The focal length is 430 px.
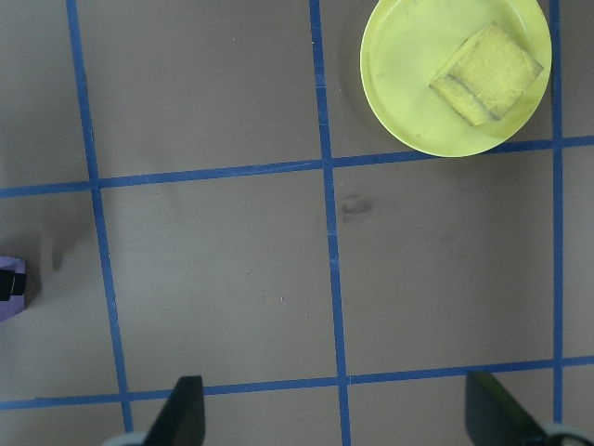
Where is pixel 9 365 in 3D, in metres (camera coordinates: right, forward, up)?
(-0.321, 0.471, -0.158)

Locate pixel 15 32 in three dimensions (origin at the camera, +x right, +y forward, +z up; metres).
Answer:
(-0.284, 0.424, 0.190)

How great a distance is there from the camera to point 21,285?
449 millimetres

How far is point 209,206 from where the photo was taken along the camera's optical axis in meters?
0.447

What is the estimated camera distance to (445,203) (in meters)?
0.446

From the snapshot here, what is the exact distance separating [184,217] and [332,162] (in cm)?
16.5

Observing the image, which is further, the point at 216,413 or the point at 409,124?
the point at 216,413

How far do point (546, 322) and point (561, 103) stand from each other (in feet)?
0.756

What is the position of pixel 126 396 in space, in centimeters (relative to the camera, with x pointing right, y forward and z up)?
(-19.3, 47.5, -19.3)

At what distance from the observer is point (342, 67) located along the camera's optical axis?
42.8 cm

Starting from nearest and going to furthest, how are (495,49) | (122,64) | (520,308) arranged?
(495,49) < (122,64) < (520,308)

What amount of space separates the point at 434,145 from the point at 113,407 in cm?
44.6

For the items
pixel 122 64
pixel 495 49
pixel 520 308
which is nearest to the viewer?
pixel 495 49

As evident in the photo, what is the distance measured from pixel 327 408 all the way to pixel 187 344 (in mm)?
170

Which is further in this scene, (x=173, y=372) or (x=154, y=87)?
(x=173, y=372)

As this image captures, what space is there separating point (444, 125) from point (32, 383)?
522 mm

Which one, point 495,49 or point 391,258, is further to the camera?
point 391,258

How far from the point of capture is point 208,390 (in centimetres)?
47.4

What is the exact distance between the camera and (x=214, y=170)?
442 mm

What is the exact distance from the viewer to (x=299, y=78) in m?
0.429

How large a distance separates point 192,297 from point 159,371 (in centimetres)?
9.2

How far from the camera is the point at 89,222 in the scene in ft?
1.475

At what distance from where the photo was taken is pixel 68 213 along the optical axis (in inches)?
17.65
